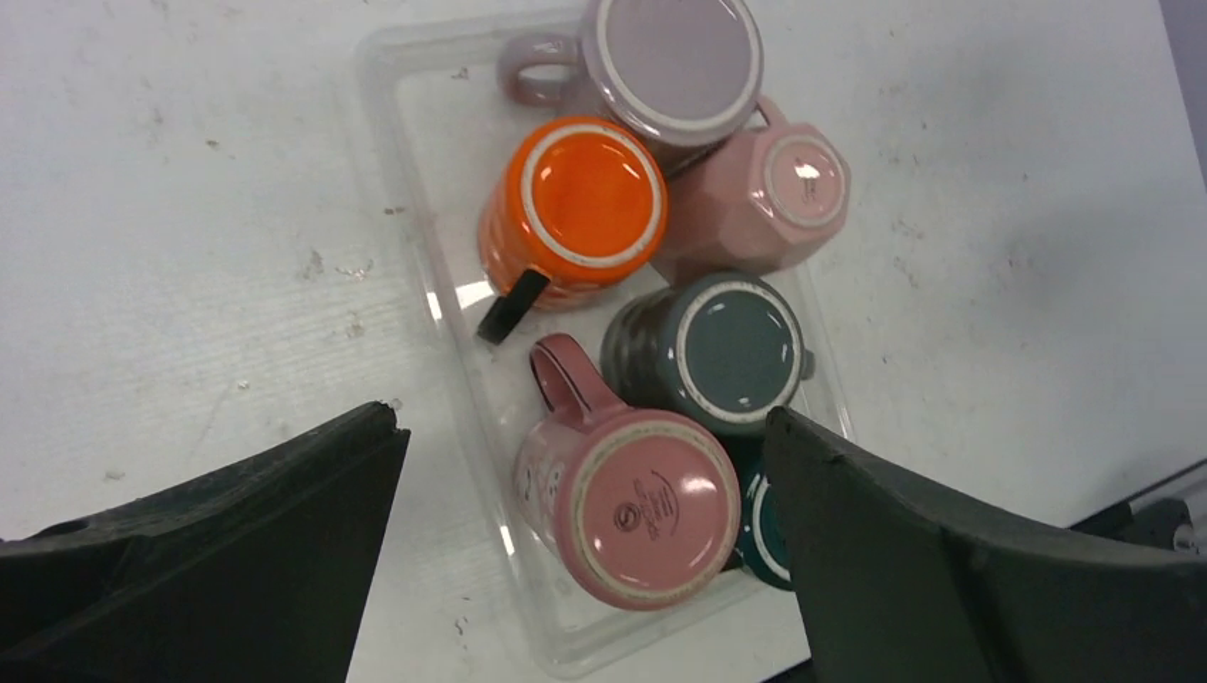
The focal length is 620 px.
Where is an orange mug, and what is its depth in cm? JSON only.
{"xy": [571, 226], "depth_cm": 29.0}
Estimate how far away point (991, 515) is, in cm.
8.3
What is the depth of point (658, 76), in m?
0.31
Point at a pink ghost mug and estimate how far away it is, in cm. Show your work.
Location: (626, 480)
Opposite edges: (559, 557), (660, 410)
Apparent span = √((660 − 559)² + (557 − 410)²) = 178 px
Physical span ≈ 7.4 cm
Depth = focal length × physical span / apparent span = 620 × 7.4 / 178 = 25.8 cm
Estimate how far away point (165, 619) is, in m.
0.07
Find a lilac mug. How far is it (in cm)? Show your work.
Location: (672, 86)
Opposite edges: (500, 86), (760, 86)
Apparent span = 760 − 500 = 260 px
Physical span ≈ 14.0 cm
Depth = focal length × physical span / apparent span = 620 × 14.0 / 260 = 33.4 cm
